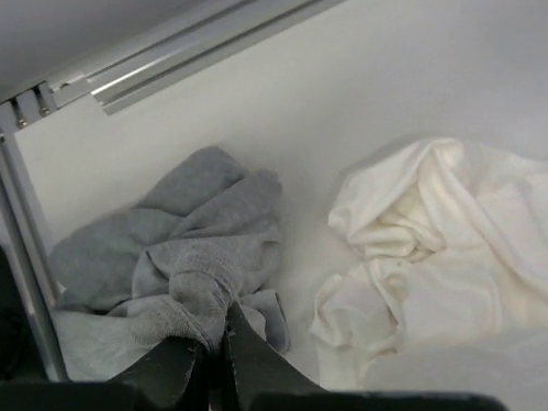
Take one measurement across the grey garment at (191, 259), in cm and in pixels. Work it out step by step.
Real size ~ 17.3 cm
Edge pixels: (109, 314), (279, 201)
Size in the image = sqrt((279 - 109)**2 + (314 - 201)**2) = 204 px
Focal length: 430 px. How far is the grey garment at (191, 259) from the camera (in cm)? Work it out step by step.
Distance = focal length * real size / size in the image = 430 * 17.3 / 204 = 36.5 cm
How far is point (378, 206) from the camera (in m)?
0.34
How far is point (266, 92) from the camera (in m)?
0.44
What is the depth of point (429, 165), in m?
0.34
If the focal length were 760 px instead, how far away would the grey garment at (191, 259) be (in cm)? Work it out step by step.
Distance = focal length * real size / size in the image = 760 * 17.3 / 204 = 64.5 cm
